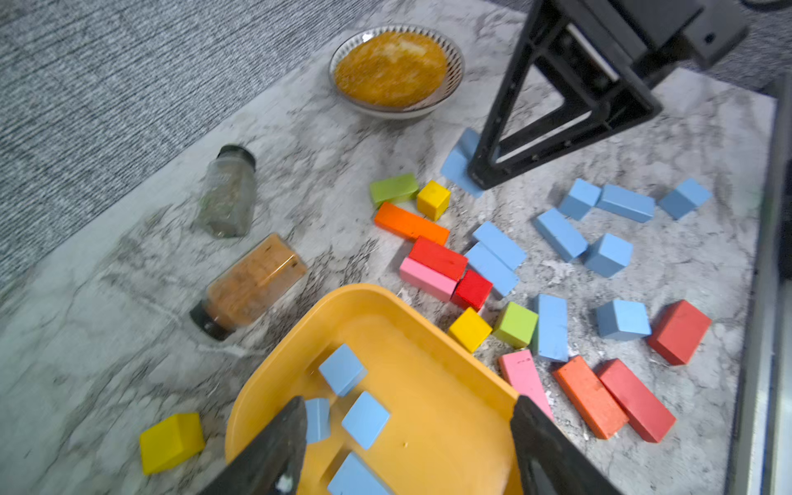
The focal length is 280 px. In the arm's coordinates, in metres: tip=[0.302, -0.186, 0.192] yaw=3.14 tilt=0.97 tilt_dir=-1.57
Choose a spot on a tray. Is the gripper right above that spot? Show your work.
Tray: at (446, 413)
Spot straight below the gripper: (405, 411)
Error right in the image ~ 0.037 m
Error up in the image ~ -0.001 m
Image right, in the arm's axes = (cos(yaw), sin(yaw)) = (cos(3.14), sin(3.14)) = (-1.000, 0.002)
Image up, in the arm's axes = (-sin(yaw), cos(yaw)) = (-0.002, -1.000)
Move = error right * image right + error up * image up = 0.037 * (-1.000, 0.002) + (-0.001) * (-0.002, -1.000) = (-0.037, 0.001) m
Target = tip + move = (0.302, -0.186) + (-0.037, 0.001) = (0.265, -0.185) m
Distance to move = sqrt((-0.037)**2 + 0.001**2) = 0.037 m
Lined up (within 0.02 m)? 0.037 >= 0.02, so no
